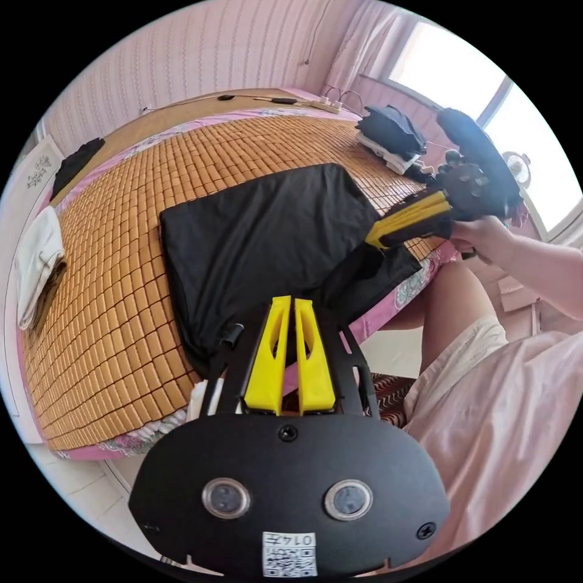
[request] I'm checking: point (x=174, y=333) further than 20 inches from the camera?
[reply] No
[request] what's the real distance point (x=264, y=168) to point (x=357, y=191)
[reply] About 10 inches
[request] Point (x=250, y=163) is how far from the camera?
[reply] About 17 inches
[request] What's the length of the vector from point (x=208, y=343) to point (x=390, y=398)?
[reply] About 17 inches
[request] distance camera point (x=357, y=191)
[reply] About 16 inches
[request] Report the point-to-point distance between point (x=250, y=163) and point (x=174, y=333).
[reply] About 19 inches
[request] Camera distance of point (x=264, y=168)?
[reply] About 16 inches
